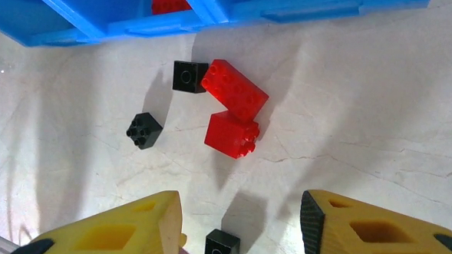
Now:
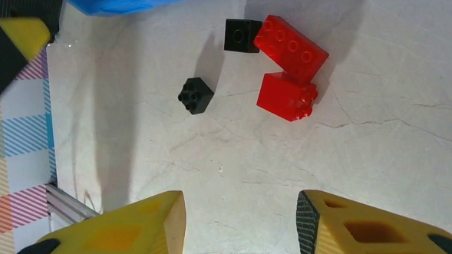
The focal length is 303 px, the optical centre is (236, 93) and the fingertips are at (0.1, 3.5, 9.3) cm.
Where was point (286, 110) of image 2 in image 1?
[231, 147]
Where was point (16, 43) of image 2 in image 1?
out of view
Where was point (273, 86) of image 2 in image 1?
[220, 125]
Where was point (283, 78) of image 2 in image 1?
[228, 118]
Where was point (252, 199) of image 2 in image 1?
[201, 230]
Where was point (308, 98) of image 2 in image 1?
[251, 137]
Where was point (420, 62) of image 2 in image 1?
[343, 107]
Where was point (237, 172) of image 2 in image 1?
[186, 204]
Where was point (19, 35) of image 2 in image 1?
out of view
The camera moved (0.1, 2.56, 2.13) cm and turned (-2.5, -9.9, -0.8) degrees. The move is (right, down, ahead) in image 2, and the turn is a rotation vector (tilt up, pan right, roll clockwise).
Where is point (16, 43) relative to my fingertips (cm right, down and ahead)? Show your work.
Match in image 1: out of view, so can't triangulate
Estimated depth: about 22.7 cm
Right of the camera: about -16.7 cm
Down from the camera: about -3.8 cm
Offset = (right, down, depth) - fingertips = (-16.7, -3.8, 22.7) - (0.1, 3.5, 9.3) = (-16.8, -7.3, 13.4) cm
Would the fingertips close on that exact spot? no
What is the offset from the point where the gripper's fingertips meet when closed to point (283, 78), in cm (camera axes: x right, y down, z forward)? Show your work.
Match in image 1: (228, 118)
Lens distortion: small
Without the rotation = (228, 118) rotated by (2.5, 9.9, 0.8) degrees = (280, 105)
Shift in y = 105 - 78 = 27 px
Pixels from centre = 105 - 93 = 12 px
Depth = (focal length * move down - pixels from centre * move ahead) / shift = (303 * 2.56 - 12 * 2.13) / 27 = (775.68 - 25.56) / 27 = 750.12 / 27 = 27.8 cm
Right of the camera = (x - centre x) * depth / focal length = (283 - 236) * 27.8 / 303 = 4.3 cm
Down from the camera = (y - centre y) * depth / focal length = (78 - 93) * 27.8 / 303 = -1.4 cm
Offset = (right, down, depth) - fingertips = (4.3, -1.4, 27.8) - (0.1, 3.5, 9.3) = (4.2, -4.9, 18.5) cm
Would the fingertips close on that exact spot? no
